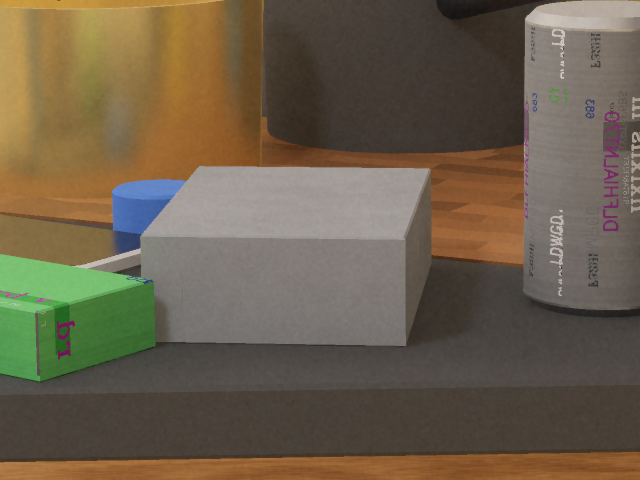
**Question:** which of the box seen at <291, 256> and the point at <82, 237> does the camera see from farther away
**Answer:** The point at <82, 237>.

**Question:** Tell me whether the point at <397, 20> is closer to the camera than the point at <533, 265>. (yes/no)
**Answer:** No.

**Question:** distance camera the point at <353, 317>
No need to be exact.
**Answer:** 1.0 m.

